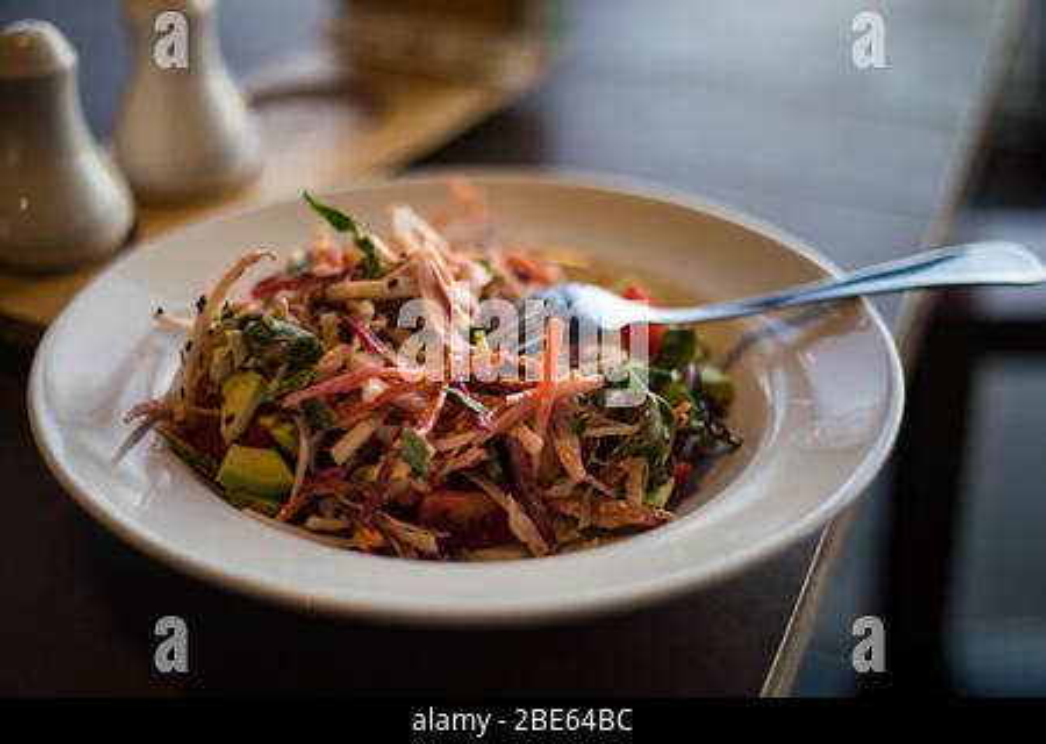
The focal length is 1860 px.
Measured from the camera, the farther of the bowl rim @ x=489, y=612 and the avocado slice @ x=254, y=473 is the avocado slice.
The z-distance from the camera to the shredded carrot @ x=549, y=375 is 58.6 centimetres.
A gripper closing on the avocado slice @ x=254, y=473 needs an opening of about 1.5 centimetres.
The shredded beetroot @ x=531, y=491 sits 57.8 centimetres from the camera.
